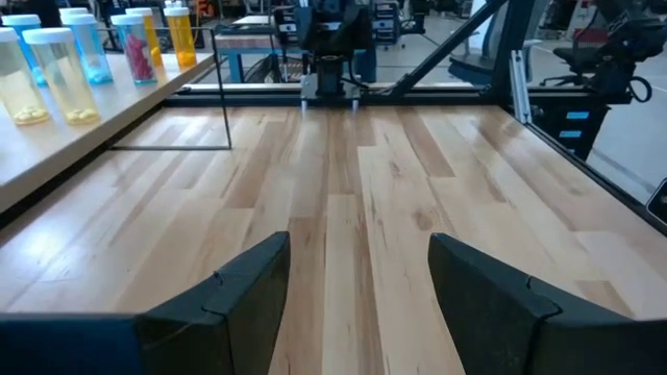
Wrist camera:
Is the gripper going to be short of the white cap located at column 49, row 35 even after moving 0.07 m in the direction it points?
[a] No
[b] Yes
b
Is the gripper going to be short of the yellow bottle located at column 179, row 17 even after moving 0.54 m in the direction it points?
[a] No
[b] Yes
a
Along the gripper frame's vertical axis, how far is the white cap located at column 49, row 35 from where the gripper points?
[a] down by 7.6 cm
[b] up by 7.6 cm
b
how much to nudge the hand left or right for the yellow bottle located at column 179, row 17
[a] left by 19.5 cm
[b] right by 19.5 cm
a
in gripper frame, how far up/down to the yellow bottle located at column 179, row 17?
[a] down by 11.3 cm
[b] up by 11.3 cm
b
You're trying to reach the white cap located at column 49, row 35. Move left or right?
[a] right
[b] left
b
